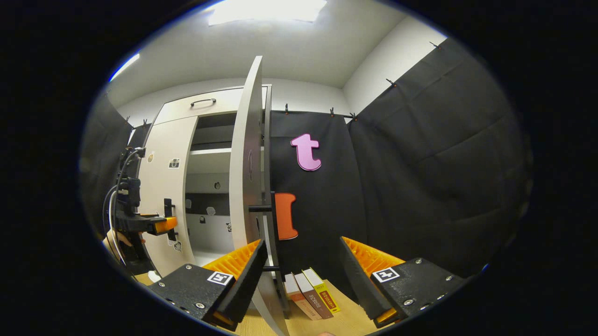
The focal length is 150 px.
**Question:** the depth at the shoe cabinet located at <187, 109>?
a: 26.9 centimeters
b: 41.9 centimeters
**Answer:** b: 41.9 centimeters

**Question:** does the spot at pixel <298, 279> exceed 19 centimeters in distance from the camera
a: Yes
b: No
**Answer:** a: Yes

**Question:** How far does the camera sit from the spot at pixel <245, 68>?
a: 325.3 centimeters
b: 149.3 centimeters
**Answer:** b: 149.3 centimeters

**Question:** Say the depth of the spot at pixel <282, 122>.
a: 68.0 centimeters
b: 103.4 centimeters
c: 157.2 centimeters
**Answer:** b: 103.4 centimeters

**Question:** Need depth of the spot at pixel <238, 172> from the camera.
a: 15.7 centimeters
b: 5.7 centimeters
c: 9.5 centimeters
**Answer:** a: 15.7 centimeters

